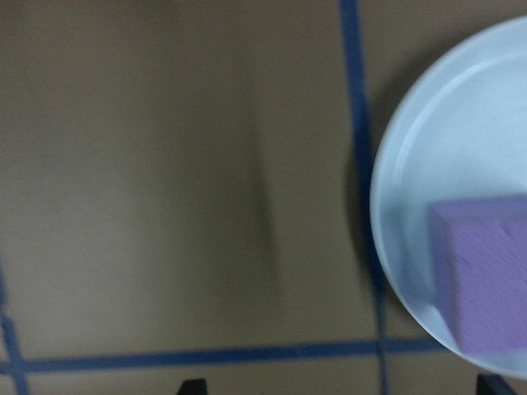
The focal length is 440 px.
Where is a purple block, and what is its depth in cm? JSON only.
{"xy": [514, 256], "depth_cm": 22.2}
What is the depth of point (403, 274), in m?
0.269
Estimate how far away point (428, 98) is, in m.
0.249
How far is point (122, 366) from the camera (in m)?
0.300
